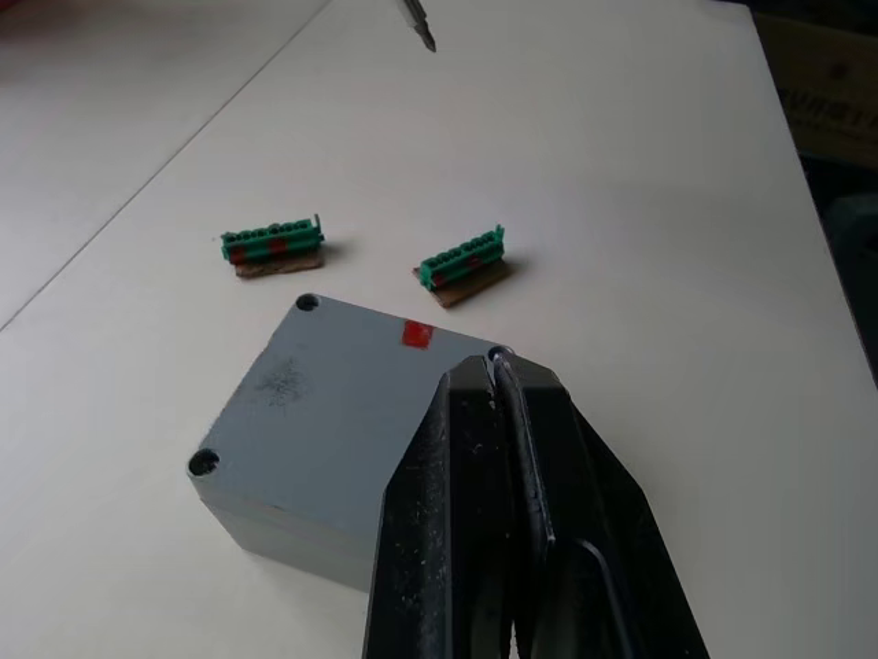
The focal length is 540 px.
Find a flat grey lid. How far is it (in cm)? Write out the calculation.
Location: (328, 413)
Endpoints: (272, 519), (394, 315)
Apparent span = √((394 - 272)² + (519 - 315)²) = 238 px
Actual span ≈ 7.1 cm
Depth = focal length × actual span / apparent span = 540 × 7.1 / 238 = 16.1 cm
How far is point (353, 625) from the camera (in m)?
0.170
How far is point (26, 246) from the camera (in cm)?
27.0
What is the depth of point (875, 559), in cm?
18.9
